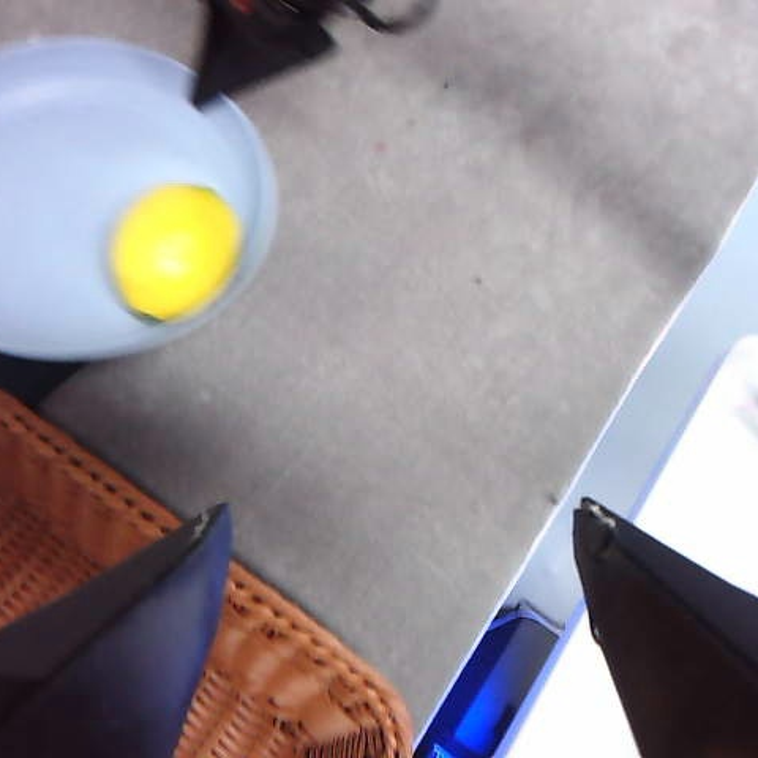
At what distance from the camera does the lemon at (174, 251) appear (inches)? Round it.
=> 16 in, roughly.
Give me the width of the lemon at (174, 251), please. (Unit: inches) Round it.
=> That'd be about 3 in.
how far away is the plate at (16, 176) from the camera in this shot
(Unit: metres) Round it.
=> That's 0.47 m.
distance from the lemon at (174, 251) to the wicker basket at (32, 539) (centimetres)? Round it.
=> Approximately 17 cm.
